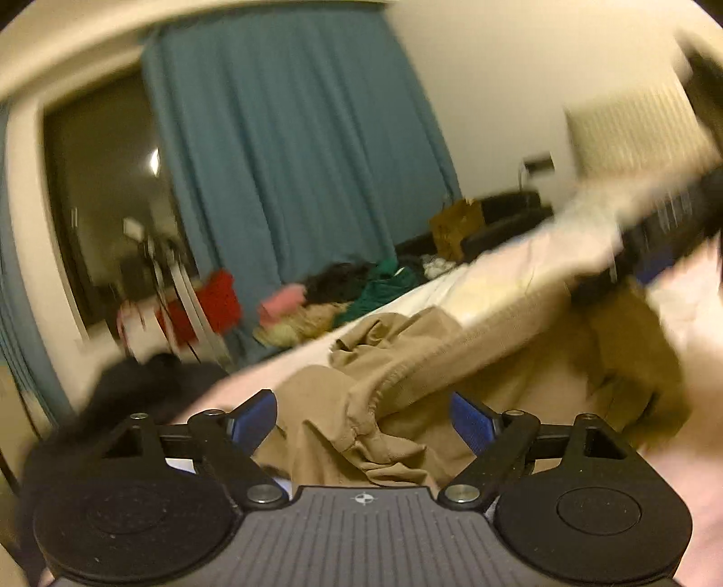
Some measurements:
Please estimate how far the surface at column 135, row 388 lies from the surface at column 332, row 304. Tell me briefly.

Just about 3.2 feet.

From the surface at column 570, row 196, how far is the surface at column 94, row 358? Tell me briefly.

8.4 feet

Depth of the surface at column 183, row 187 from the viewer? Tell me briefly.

4.3 feet.

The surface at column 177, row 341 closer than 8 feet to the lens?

yes

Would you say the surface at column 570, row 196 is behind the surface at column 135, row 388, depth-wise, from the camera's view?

yes

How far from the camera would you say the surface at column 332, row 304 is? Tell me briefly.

I'd estimate 4.5 feet.

